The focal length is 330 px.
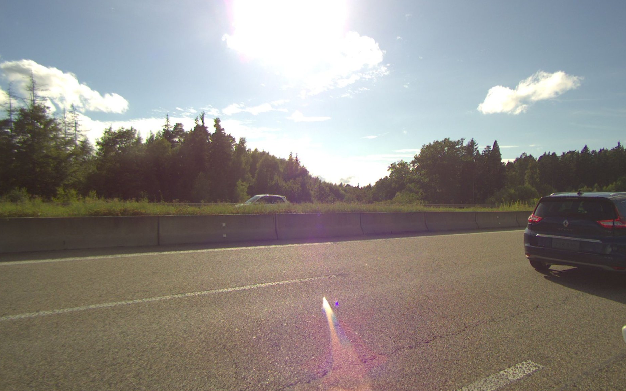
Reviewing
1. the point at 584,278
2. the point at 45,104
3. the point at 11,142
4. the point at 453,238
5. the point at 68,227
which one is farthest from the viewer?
the point at 45,104

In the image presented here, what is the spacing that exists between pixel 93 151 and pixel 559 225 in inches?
3068

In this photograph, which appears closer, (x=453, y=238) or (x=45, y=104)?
(x=453, y=238)

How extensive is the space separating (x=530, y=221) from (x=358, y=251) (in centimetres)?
407

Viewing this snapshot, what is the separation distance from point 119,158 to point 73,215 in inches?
2236

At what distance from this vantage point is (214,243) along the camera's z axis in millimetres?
9245

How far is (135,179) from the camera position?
57474mm

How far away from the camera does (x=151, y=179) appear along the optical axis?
6164 cm

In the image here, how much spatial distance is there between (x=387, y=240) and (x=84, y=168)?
72144 mm

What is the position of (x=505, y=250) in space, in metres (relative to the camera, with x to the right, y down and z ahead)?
(3.07, 0.85, 5.27)

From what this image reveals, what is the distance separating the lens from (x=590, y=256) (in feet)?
15.3

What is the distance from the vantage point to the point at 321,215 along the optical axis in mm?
11868

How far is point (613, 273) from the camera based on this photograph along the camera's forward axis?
16.8ft

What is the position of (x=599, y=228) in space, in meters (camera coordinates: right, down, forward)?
(4.08, 0.45, 4.68)

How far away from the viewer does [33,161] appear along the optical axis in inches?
2072

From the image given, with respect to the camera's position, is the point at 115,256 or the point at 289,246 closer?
the point at 115,256

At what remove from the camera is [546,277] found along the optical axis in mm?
4770

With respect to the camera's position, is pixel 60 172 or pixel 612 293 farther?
pixel 60 172

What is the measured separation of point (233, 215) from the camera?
33.8 ft

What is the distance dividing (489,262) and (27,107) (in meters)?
71.7

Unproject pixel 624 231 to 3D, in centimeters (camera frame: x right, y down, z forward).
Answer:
(507, 57, 534)

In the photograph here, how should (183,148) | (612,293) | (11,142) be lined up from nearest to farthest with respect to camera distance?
(612,293) < (11,142) < (183,148)

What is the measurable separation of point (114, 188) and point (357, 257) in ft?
205
